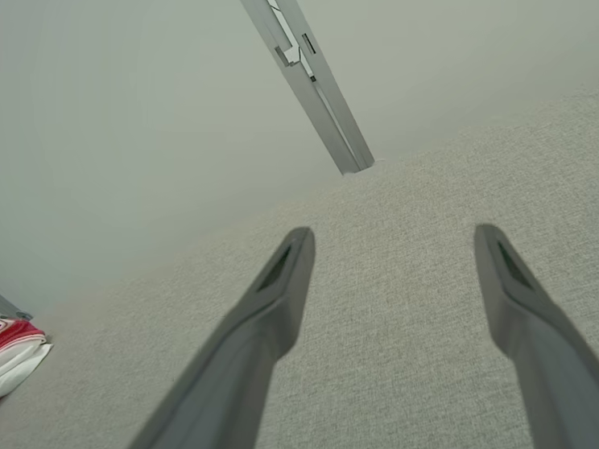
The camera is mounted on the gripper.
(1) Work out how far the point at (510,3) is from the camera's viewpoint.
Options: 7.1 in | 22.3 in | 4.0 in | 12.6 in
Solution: 22.3 in
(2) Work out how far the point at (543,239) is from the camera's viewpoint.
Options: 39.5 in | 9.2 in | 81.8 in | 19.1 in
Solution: 9.2 in
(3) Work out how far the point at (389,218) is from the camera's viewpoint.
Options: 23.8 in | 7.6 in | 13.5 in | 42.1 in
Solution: 13.5 in
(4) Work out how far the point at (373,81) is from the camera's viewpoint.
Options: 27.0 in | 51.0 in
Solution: 27.0 in
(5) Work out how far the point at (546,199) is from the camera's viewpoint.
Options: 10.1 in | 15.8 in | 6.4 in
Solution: 10.1 in
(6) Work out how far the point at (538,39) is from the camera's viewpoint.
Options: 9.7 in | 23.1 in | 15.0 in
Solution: 23.1 in
